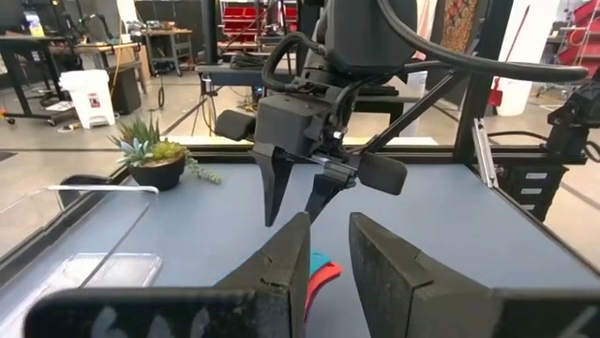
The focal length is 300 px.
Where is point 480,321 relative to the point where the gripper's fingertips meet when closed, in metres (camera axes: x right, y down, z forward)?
(0.013, 0.000, -0.071)

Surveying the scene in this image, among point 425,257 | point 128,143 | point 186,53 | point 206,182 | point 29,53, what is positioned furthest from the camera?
point 186,53

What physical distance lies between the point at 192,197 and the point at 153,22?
16.776ft

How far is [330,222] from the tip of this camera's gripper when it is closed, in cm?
37.7

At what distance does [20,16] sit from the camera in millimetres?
3352

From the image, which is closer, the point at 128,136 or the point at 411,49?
the point at 411,49

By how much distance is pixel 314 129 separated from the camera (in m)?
0.222

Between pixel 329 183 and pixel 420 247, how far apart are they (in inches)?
9.12

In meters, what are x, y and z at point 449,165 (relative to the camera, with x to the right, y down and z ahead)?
(0.326, -0.014, 0.671)

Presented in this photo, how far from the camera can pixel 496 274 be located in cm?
38.1

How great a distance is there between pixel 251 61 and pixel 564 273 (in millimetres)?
1007

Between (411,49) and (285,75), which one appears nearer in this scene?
(411,49)

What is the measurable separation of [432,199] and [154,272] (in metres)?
0.457

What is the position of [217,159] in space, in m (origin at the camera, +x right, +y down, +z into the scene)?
(-0.190, -0.028, 0.675)

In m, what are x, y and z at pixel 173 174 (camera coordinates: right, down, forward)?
(-0.235, 0.004, 0.552)

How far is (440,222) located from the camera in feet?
1.577

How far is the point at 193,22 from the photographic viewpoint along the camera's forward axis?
4.690 meters

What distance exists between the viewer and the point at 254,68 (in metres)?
1.039

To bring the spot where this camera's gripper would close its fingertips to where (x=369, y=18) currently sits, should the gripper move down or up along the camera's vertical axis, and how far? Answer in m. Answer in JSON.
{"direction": "up", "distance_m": 0.116}

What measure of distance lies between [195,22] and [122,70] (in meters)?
1.524

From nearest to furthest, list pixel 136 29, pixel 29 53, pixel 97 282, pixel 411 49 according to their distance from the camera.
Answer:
1. pixel 411 49
2. pixel 97 282
3. pixel 29 53
4. pixel 136 29

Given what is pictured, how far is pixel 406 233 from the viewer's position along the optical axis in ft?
1.494

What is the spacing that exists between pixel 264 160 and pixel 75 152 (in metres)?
3.363

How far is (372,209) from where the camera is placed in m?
0.512

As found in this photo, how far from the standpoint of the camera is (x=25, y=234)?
404mm

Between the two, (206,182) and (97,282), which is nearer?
(97,282)

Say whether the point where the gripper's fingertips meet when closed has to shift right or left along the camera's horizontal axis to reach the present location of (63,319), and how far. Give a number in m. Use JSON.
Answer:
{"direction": "left", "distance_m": 0.039}
